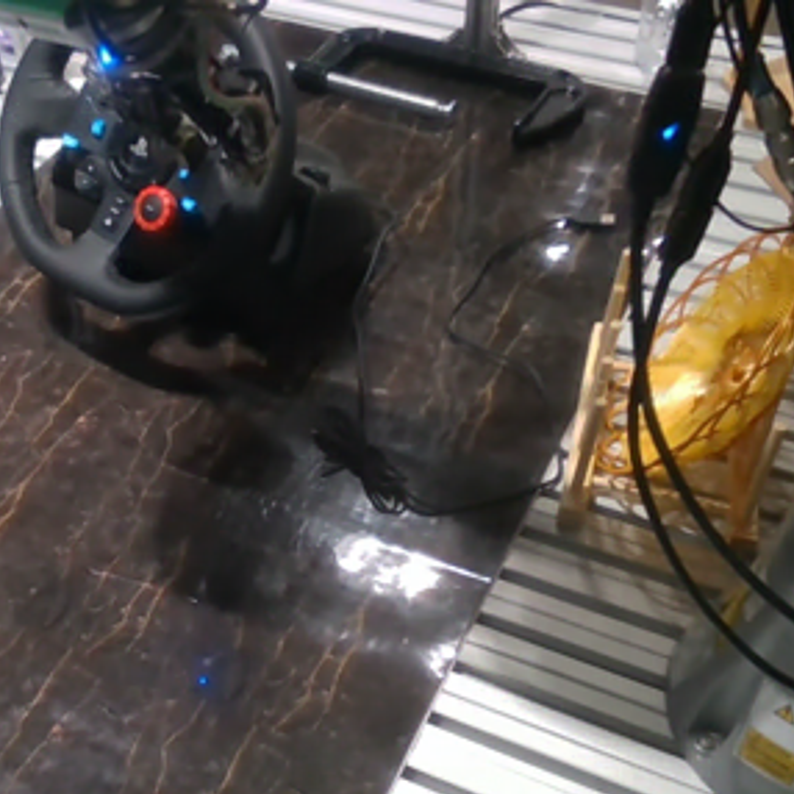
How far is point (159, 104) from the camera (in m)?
0.84
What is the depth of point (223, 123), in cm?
83.6
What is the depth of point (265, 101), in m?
0.81
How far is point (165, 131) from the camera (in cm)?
88.5
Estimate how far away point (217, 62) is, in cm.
79.8
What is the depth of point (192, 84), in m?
0.80
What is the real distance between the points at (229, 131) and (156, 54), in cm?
8.9
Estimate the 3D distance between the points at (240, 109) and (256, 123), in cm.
1.5
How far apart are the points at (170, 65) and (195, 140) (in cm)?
13.6
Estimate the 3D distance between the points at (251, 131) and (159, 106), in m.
0.07
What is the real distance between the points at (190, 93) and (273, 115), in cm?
5.5
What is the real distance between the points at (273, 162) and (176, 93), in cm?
9.3
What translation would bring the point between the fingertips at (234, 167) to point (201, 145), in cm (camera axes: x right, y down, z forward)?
-2.4, -1.7, 0.5
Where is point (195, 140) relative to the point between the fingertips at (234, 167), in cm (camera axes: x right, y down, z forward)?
-2.8, -1.9, -0.2
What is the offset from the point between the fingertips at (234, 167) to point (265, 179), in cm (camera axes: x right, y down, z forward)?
2.2, 1.4, -2.5
